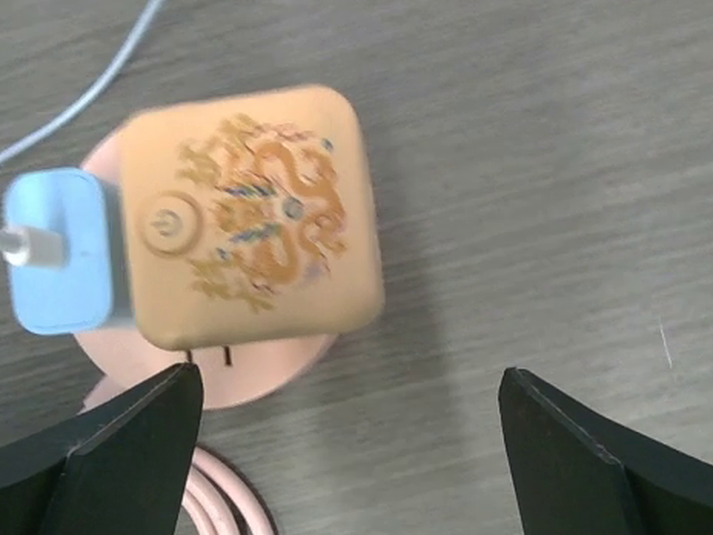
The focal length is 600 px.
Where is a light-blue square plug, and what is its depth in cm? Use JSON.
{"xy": [82, 294], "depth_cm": 15.5}
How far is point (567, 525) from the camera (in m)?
0.10
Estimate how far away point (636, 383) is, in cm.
21.3
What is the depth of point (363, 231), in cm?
13.7
